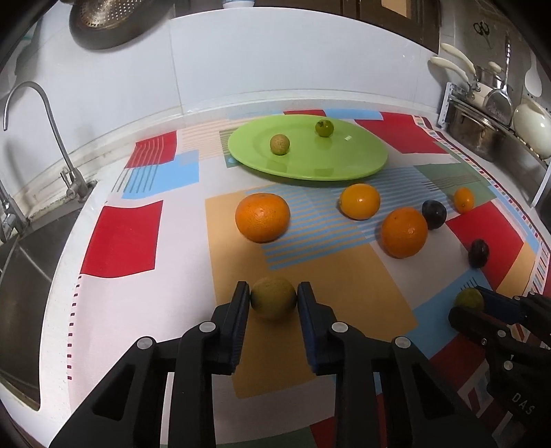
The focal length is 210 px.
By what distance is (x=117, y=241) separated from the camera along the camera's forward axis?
6.62 inches

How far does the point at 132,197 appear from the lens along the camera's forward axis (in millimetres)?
218

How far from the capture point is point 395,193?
0.210m

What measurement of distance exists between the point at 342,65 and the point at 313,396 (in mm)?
515

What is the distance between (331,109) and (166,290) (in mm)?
436

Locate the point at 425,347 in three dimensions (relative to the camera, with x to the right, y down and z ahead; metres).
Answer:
(0.103, 0.077, 0.100)

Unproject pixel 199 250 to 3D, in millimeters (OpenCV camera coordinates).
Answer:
(-60, 14, 164)

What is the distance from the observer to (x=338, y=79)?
1.135ft

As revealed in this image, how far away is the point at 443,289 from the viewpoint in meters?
0.127

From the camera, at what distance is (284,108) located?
360 mm

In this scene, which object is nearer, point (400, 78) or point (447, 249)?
point (447, 249)

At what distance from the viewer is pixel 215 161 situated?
0.264m

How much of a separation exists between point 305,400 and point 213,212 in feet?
0.564

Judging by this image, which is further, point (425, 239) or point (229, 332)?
point (425, 239)

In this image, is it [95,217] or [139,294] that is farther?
[95,217]

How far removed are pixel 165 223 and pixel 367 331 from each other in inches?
7.65

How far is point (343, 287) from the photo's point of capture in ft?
0.454

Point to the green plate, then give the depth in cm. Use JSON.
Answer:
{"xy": [344, 165], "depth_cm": 23.3}
